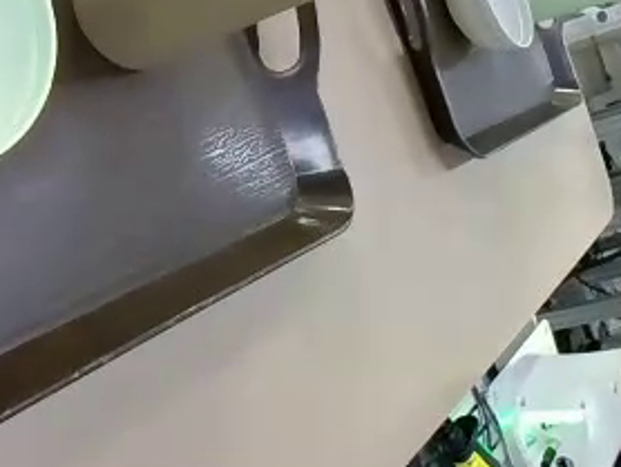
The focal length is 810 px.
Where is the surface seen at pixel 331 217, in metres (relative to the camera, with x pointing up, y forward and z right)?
(0.009, 0.471, 0.012)

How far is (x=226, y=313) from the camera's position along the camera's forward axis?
0.415 metres

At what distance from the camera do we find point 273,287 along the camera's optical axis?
0.447 meters

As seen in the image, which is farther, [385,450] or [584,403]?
[584,403]

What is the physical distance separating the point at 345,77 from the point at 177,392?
10.83 inches

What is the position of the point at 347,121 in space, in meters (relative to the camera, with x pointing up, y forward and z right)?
(0.076, 0.550, 0.025)

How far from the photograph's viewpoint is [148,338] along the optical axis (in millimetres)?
340

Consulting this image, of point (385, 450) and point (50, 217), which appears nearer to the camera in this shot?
point (50, 217)

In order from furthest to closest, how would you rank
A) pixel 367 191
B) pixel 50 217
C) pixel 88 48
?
pixel 367 191 > pixel 88 48 > pixel 50 217

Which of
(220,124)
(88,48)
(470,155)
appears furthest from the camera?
(470,155)

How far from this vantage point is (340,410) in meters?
0.470

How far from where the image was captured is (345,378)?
0.480 m

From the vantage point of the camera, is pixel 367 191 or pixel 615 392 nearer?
pixel 367 191

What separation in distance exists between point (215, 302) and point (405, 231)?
0.234 m

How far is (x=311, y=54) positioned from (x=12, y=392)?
28.0 cm

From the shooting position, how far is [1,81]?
288 mm

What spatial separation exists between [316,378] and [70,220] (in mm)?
181

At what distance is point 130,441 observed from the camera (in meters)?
0.346

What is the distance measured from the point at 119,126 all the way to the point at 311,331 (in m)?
0.166

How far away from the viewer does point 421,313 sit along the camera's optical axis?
1.860 feet

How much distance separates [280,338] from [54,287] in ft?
0.484

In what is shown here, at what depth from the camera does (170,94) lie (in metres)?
0.414

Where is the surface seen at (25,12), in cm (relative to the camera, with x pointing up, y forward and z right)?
(8.4, 29.0, -10.9)
